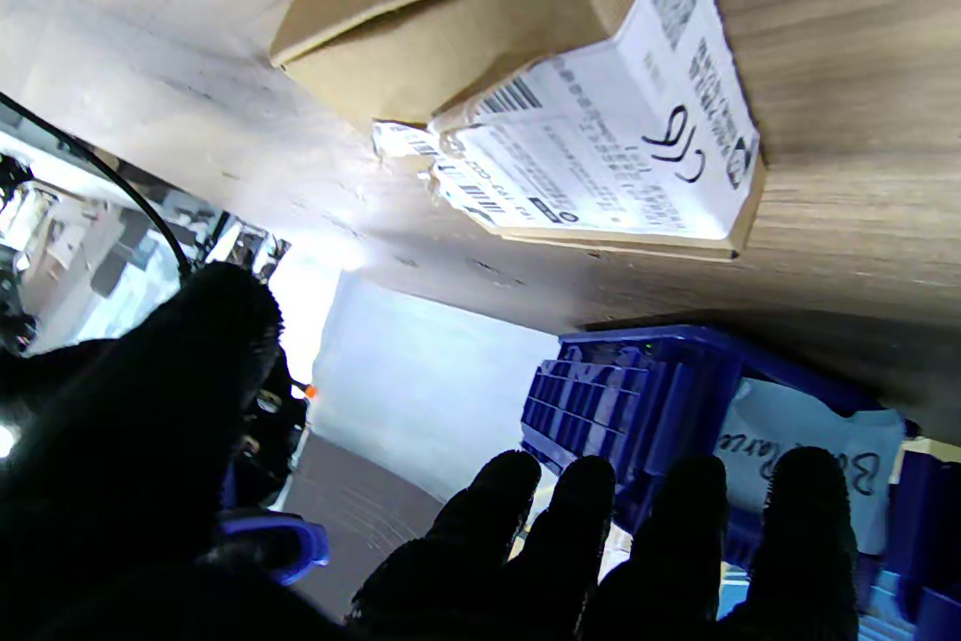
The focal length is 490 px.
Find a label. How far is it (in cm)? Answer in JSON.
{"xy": [598, 142], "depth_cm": 11.6}
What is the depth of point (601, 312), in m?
0.431
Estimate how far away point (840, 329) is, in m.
0.251
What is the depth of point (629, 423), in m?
0.323
